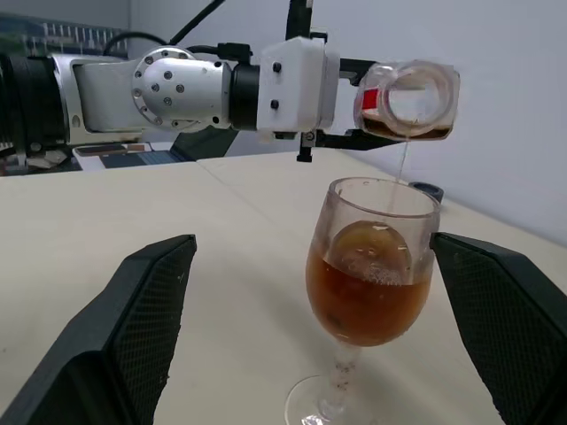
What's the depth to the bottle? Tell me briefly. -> In this image, the depth of the bottle is roughly 18.4 cm.
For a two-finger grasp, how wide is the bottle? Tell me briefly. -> The bottle measures 5.5 cm across.
